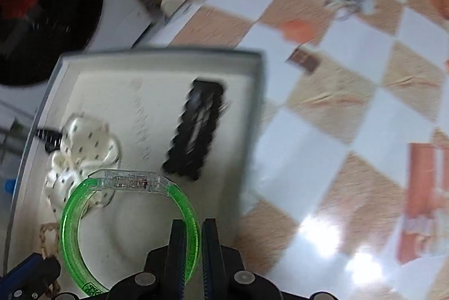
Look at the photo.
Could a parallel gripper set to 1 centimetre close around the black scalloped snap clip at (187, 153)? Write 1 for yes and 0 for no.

0

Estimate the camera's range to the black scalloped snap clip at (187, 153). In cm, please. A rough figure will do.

Approx. 19 centimetres.

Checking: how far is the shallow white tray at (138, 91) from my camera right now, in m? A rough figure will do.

Approx. 0.23 metres.

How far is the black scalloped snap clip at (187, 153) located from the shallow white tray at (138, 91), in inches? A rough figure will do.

Approx. 3 inches.

